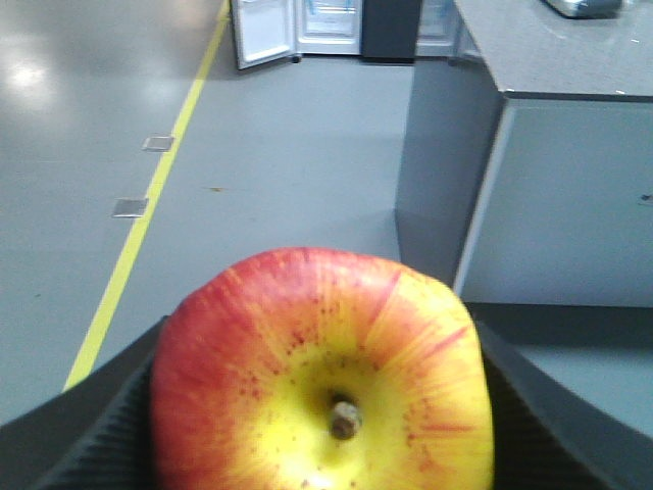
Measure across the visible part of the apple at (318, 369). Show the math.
Physical size ≈ 5.8 cm
Edge pixels: (153, 369), (483, 369)
Apparent size = 483 − 153 = 330 px
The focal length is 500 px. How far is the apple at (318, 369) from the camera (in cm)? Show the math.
Distance = focal length × physical size / apparent size = 500 × 5.8 / 330 = 8.8 cm
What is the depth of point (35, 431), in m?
0.073
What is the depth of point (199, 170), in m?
2.148
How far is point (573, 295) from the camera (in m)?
1.579
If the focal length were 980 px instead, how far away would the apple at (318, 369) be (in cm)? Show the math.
Distance = focal length × physical size / apparent size = 980 × 5.8 / 330 = 17.2 cm
